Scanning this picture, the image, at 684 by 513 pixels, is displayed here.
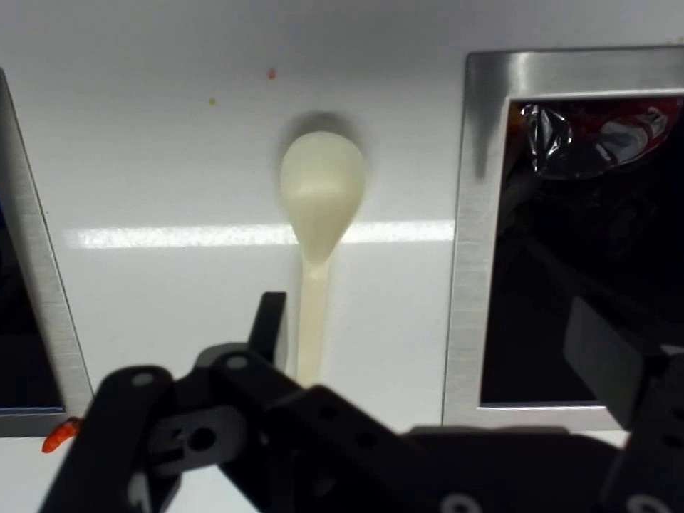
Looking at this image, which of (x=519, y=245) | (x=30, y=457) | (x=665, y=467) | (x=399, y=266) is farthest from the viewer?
(x=519, y=245)

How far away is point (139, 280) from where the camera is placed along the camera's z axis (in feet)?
0.785

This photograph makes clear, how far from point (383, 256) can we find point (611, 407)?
115 mm

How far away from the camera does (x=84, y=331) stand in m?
0.251

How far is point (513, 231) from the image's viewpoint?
603 millimetres

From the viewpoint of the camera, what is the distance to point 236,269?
0.236 m

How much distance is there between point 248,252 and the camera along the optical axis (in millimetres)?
233

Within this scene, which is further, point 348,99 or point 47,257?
point 47,257

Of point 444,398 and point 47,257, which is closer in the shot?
point 47,257

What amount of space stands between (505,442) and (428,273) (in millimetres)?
144

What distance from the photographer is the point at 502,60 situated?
0.199 meters

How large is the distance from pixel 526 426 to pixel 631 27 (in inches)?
7.54

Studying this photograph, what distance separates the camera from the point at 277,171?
8.55 inches

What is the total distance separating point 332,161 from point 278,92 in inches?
1.35

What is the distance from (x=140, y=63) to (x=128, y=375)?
5.58 inches

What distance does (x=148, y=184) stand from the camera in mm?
221

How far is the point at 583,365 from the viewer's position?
0.504 ft

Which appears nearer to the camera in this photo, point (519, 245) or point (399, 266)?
point (399, 266)

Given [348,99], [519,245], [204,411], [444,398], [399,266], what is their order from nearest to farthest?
[204,411] < [348,99] < [399,266] < [444,398] < [519,245]

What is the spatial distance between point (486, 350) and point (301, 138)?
0.438 feet

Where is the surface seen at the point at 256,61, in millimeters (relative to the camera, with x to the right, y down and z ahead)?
(-33, -75, 200)

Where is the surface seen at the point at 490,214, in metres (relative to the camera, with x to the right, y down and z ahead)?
(0.063, -0.018, 0.224)

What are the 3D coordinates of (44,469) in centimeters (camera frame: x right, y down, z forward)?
(-16.6, 11.9, 28.7)
